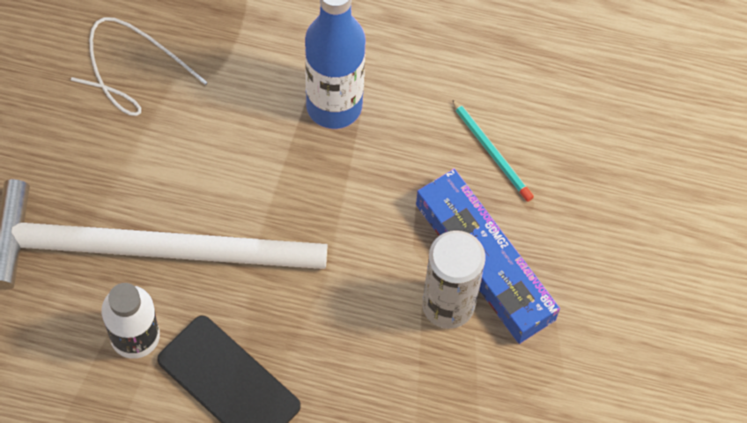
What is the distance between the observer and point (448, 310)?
5.740 feet

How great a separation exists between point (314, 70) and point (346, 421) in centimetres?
34.8

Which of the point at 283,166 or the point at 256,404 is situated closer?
the point at 256,404

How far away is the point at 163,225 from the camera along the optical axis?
72.37 inches

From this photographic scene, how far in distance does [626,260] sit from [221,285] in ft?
1.358

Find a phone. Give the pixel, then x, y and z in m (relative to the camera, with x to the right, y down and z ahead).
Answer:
(225,376), at (-0.145, 0.163, 1.766)

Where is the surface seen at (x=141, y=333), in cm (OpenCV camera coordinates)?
(-22.3, 11.7, 172.5)

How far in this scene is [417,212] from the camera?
72.87 inches

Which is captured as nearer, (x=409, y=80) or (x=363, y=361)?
(x=363, y=361)

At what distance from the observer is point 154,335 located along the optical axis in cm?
176.1

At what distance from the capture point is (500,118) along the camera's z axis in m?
1.897

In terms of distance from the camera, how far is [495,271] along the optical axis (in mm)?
1787

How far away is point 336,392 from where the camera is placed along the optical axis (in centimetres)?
177.1

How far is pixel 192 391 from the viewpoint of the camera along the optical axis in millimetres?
1759

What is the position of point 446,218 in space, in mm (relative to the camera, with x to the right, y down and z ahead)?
(73, 7, 1809)

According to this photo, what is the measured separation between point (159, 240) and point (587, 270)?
435mm

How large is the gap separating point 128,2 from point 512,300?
21.17 inches
